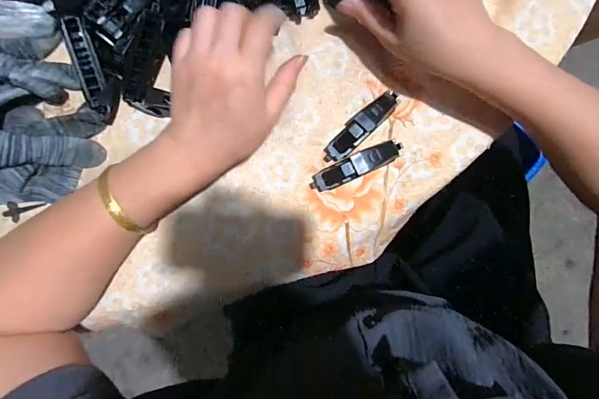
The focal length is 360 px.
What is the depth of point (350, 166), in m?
0.295
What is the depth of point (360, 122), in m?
0.299
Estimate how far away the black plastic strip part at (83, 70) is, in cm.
30.3
